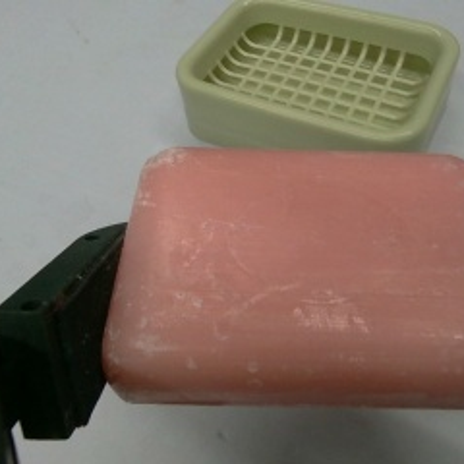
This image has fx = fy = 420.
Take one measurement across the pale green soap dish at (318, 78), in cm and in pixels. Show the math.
Actual size ≈ 12.4 cm
Edge pixels: (176, 71), (451, 78)
Apparent size = √((451 - 176)² + (78 - 71)²) = 275 px
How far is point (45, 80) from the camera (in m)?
0.259
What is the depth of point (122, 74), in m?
0.255
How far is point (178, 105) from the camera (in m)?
0.235
